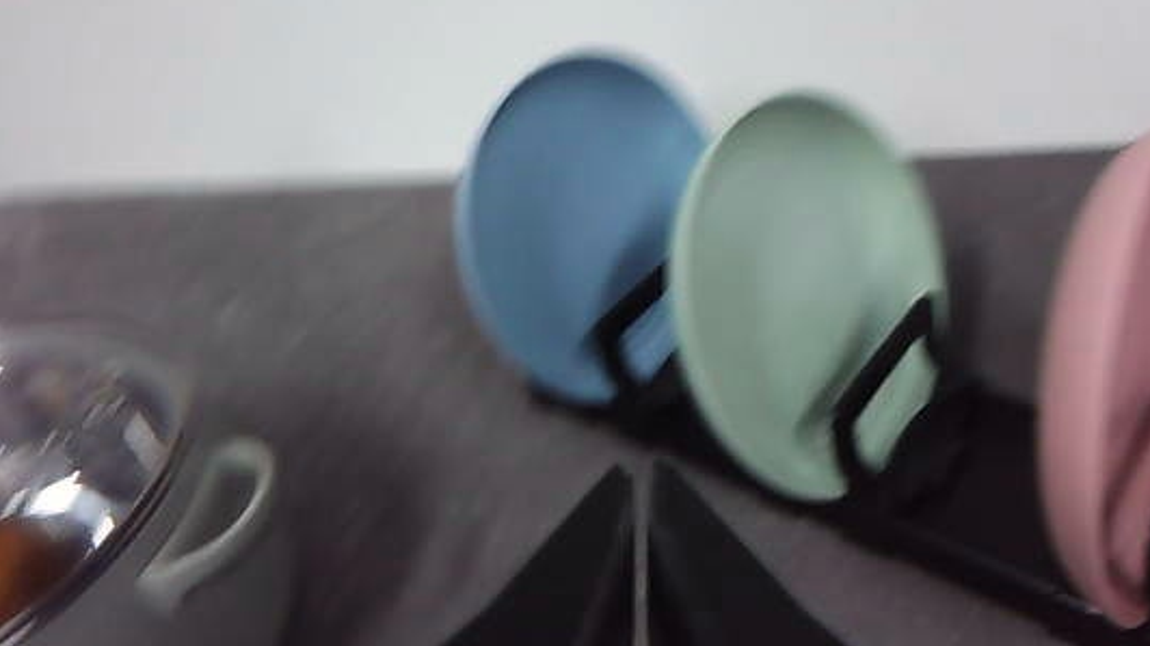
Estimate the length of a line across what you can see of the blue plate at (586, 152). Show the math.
Physical size ~ 18.2 cm
Edge pixels: (509, 358), (623, 62)
Apparent size = sqrt((623 - 509)**2 + (358 - 62)**2) = 317 px
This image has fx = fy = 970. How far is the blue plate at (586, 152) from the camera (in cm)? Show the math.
Distance = focal length * physical size / apparent size = 970 * 18.2 / 317 = 55.7 cm
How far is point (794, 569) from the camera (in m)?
0.471
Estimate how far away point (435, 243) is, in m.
0.786
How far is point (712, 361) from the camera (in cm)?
42.8
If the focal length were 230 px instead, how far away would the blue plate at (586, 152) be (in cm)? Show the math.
Distance = focal length * physical size / apparent size = 230 * 18.2 / 317 = 13.2 cm
